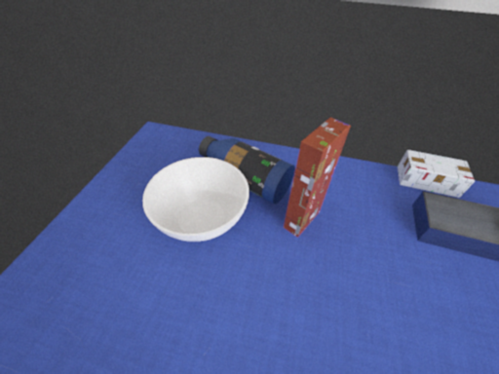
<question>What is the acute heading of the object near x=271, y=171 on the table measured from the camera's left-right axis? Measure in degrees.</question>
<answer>35°.</answer>
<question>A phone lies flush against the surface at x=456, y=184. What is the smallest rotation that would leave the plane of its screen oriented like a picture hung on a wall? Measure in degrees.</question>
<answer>0°.</answer>
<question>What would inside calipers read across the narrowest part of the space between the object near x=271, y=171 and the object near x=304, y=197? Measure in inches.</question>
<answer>1.0 in.</answer>
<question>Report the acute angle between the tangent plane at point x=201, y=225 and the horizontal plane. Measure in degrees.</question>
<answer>0°.</answer>
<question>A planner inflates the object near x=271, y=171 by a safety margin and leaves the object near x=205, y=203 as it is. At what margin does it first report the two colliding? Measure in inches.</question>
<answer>0.2 in.</answer>
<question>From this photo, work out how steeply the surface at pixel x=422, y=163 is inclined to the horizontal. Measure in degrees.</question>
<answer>0°.</answer>
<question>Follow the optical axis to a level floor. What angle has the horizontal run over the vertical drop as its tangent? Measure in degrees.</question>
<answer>43°.</answer>
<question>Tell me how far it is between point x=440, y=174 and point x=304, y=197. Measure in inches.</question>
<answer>8.1 in.</answer>
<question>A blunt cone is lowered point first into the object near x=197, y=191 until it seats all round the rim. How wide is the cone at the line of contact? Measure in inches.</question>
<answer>4.2 in.</answer>
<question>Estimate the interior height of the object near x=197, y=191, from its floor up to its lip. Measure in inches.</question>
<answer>1.8 in.</answer>
